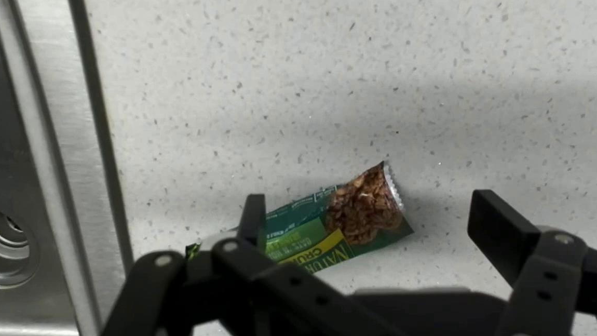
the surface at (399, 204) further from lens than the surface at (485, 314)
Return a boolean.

True

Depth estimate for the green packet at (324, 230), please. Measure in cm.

Around 20.5 cm.

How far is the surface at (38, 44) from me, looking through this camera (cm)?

Around 19.0 cm.

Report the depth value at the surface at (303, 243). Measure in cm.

Around 20.8 cm.

